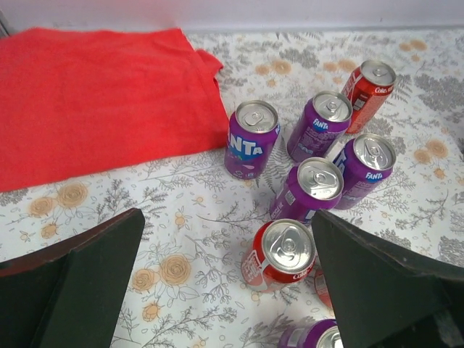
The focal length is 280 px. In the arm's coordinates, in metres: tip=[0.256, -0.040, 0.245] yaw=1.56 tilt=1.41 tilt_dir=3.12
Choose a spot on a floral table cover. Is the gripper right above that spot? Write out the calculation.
Floral table cover: at (189, 300)
Spot straight below the gripper: (210, 289)
Offset right in the image: about -0.025 m
Offset up in the image: about -0.014 m
Image right, in the arm's axes = (cos(yaw), sin(yaw)) = (cos(1.56), sin(1.56)) = (0.011, 1.000)
Image up, in the arm's axes = (-sin(yaw), cos(yaw)) = (-1.000, 0.011)
Move = offset right * image right + offset up * image up = -0.025 * (0.011, 1.000) + (-0.014) * (-1.000, 0.011) = (0.014, -0.025) m
Goal = tip + move = (0.256, -0.040) + (0.014, -0.025) = (0.270, -0.065) m
Distance to move = sqrt(0.014^2 + (-0.025)^2) = 0.029 m
Lined up (within 0.02 m)? 0.029 >= 0.02, so no
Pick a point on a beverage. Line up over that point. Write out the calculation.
Beverage: at (370, 85)
Spot straight below the gripper: (210, 289)
Offset right in the image: about 0.215 m
Offset up in the image: about 0.262 m
Image right, in the arm's axes = (cos(yaw), sin(yaw)) = (cos(1.56), sin(1.56)) = (0.011, 1.000)
Image up, in the arm's axes = (-sin(yaw), cos(yaw)) = (-1.000, 0.011)
Move = offset right * image right + offset up * image up = 0.215 * (0.011, 1.000) + 0.262 * (-1.000, 0.011) = (-0.260, 0.218) m
Goal = tip + move = (0.256, -0.040) + (-0.260, 0.218) = (-0.004, 0.178) m
Distance to move = sqrt((-0.260)^2 + 0.218^2) = 0.339 m
Lined up before the move (within 0.02 m)? 0.339 >= 0.02, so no
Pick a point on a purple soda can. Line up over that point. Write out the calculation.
Purple soda can: at (366, 159)
Spot straight below the gripper: (210, 289)
Offset right in the image: about 0.177 m
Offset up in the image: about 0.130 m
Image right, in the arm's axes = (cos(yaw), sin(yaw)) = (cos(1.56), sin(1.56)) = (0.011, 1.000)
Image up, in the arm's axes = (-sin(yaw), cos(yaw)) = (-1.000, 0.011)
Move = offset right * image right + offset up * image up = 0.177 * (0.011, 1.000) + 0.130 * (-1.000, 0.011) = (-0.128, 0.178) m
Goal = tip + move = (0.256, -0.040) + (-0.128, 0.178) = (0.128, 0.138) m
Distance to move = sqrt((-0.128)^2 + 0.178^2) = 0.219 m
Lined up before the move (within 0.02 m)? 0.219 >= 0.02, so no
